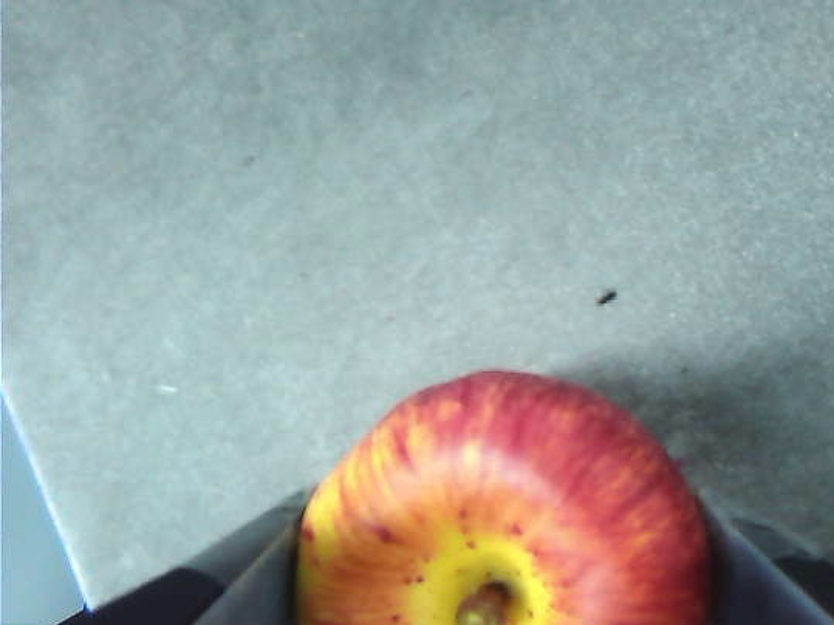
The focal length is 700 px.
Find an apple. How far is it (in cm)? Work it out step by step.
Position in the image: (511, 534)
Endpoints: (299, 556), (709, 556)
Size in pixels = 709 - 299 = 410 px
True size ≈ 6.2 cm
Depth = focal length × true size / size in pixels = 700 × 6.2 / 410 = 10.6 cm
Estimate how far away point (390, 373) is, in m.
0.170
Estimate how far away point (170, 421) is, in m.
0.177
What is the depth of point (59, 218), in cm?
18.8
